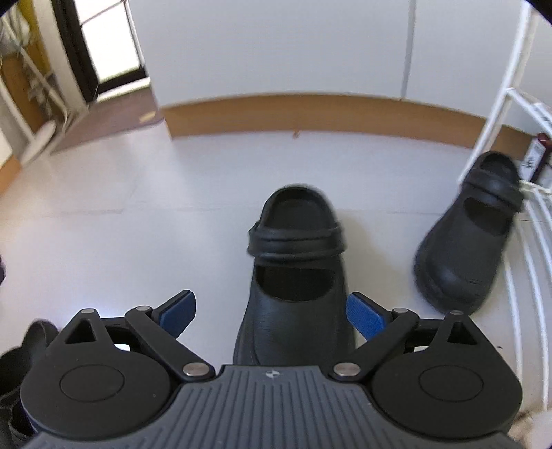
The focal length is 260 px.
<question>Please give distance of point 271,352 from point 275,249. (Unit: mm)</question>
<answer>84</answer>
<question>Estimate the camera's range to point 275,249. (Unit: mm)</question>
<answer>214</answer>
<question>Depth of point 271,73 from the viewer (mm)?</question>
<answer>391</answer>
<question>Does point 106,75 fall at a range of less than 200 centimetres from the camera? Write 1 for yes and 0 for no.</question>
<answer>1</answer>
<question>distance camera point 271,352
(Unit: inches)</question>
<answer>7.2</answer>
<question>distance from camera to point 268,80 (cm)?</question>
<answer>40.3</answer>
